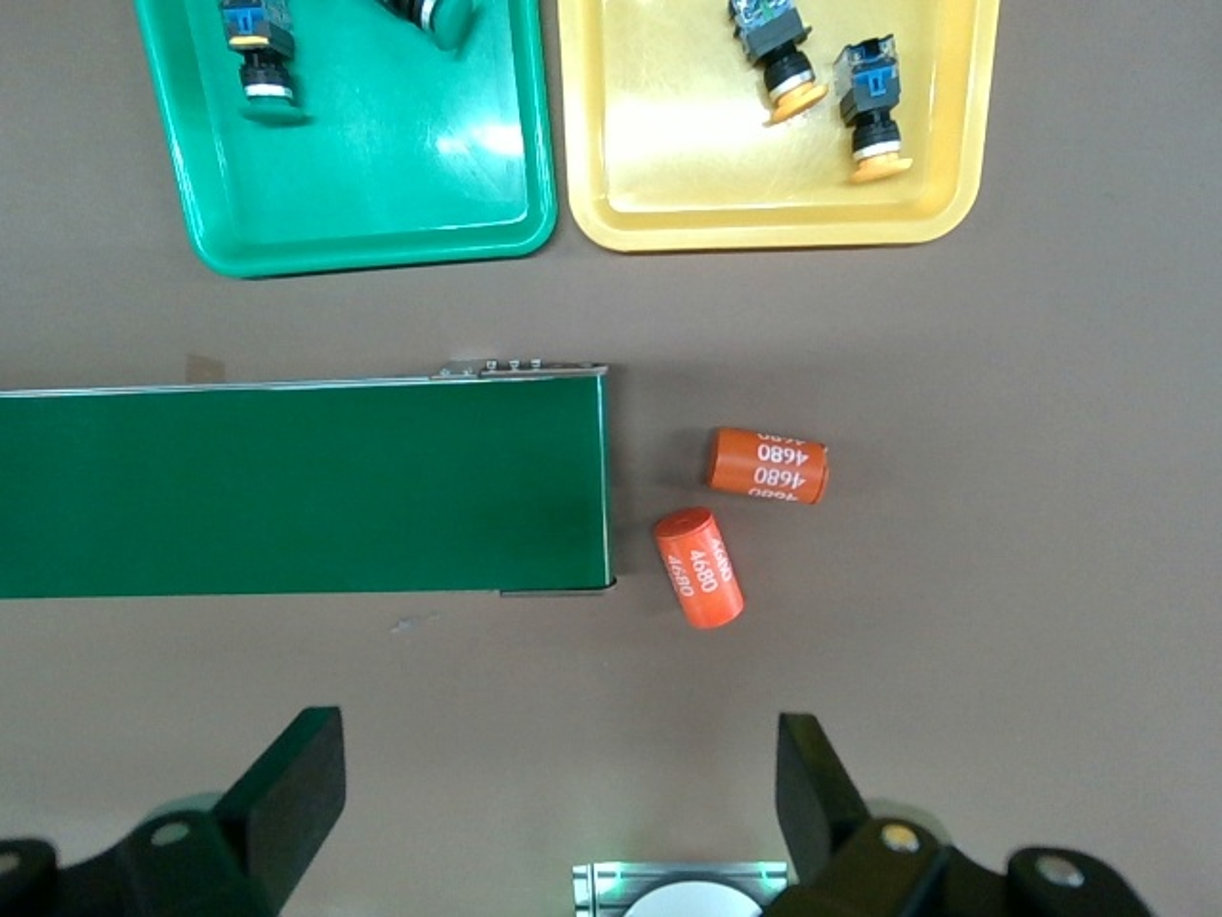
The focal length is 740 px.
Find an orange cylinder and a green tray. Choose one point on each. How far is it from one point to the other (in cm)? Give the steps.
Orange cylinder: at (701, 577), depth: about 52.8 cm
Green tray: at (417, 163), depth: about 50.3 cm
Offset across the image: about 34.8 cm
Depth offset = 52.8 - 50.3 = 2.5 cm
Straight-line distance = sqrt(offset across the image^2 + depth offset^2) = sqrt(34.8^2 + 2.5^2) = 34.9 cm
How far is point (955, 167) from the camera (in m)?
0.48
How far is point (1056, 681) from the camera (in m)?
0.60
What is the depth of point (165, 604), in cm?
61.4
